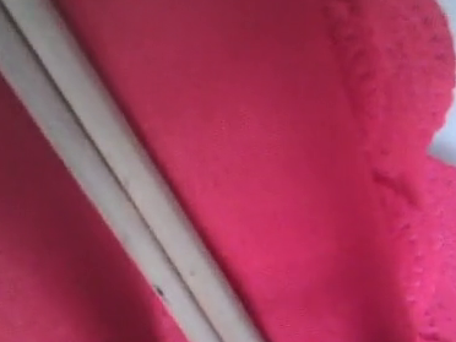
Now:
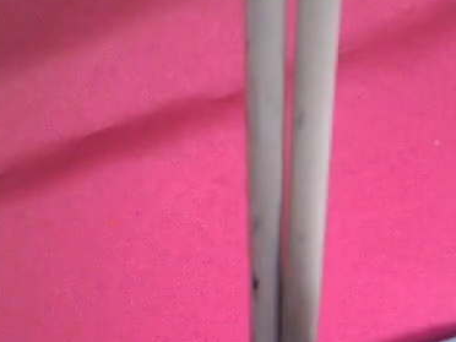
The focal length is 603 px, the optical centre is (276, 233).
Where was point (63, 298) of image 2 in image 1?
out of view
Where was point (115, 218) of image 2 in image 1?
out of view
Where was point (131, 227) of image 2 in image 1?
out of view
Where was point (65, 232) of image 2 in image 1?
out of view
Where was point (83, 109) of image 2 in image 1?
out of view
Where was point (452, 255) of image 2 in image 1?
out of view
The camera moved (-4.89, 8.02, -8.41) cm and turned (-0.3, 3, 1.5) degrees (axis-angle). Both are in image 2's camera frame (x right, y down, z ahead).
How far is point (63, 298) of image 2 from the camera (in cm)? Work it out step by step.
In image 1: out of view, so can't triangulate
Depth ≈ 20.7 cm
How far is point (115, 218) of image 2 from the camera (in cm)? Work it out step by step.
In image 1: out of view, so can't triangulate
Depth ≈ 20.5 cm
